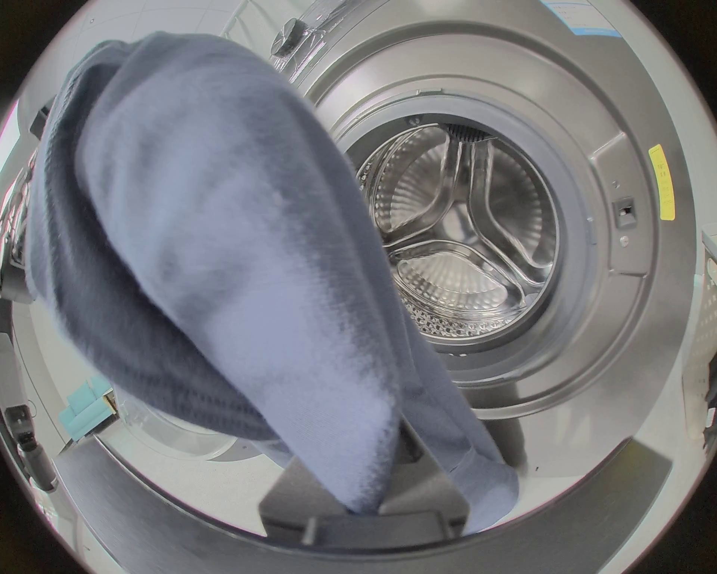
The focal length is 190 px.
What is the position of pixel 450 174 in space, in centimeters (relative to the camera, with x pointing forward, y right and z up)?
(36.1, 19.7, 24.1)

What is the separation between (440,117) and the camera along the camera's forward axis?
0.395 feet

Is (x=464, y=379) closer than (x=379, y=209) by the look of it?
Yes

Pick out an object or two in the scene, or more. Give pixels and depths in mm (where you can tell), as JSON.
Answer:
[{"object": "cloth", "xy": [224, 262]}, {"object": "bare steel drum", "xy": [463, 247], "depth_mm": 413}]

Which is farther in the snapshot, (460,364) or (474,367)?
(460,364)

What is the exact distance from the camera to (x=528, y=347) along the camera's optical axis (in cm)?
14.8

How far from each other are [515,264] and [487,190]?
17.1 centimetres

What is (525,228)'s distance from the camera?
31.4cm

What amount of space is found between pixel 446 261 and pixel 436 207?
5.26 inches

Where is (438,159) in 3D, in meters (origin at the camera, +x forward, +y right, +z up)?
(0.367, 0.175, 0.282)

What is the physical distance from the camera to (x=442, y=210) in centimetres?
40.2

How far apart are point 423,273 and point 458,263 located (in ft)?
0.320

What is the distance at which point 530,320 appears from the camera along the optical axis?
184 mm

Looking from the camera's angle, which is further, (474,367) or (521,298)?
(521,298)

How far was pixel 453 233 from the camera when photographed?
1.358ft

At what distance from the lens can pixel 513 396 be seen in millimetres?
171

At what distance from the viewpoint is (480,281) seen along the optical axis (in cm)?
41.9

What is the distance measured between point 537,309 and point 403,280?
0.388 m
